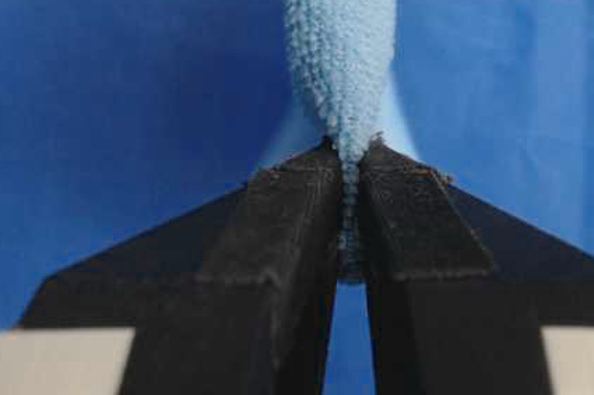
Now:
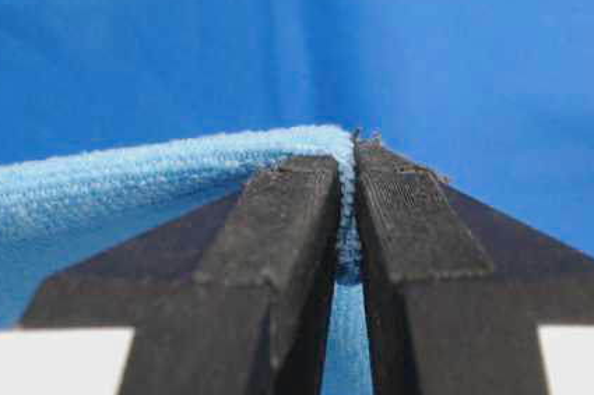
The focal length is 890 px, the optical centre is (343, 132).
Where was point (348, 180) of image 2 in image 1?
moved
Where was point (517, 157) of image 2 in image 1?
out of view
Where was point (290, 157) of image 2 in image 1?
moved
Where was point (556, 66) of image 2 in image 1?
out of view
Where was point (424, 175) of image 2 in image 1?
on the gripper
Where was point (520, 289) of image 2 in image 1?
on the gripper
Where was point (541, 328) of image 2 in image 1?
on the gripper
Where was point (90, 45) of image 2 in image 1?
out of view
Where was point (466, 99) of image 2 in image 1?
out of view
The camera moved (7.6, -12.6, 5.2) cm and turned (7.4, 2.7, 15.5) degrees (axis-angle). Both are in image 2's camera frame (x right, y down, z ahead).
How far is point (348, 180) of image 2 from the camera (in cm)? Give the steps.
In image 1: it moved, so can't triangulate
Estimated depth ~ 14.8 cm
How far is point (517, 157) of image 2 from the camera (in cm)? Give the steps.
In image 1: out of view, so can't triangulate
Estimated depth ~ 31.4 cm
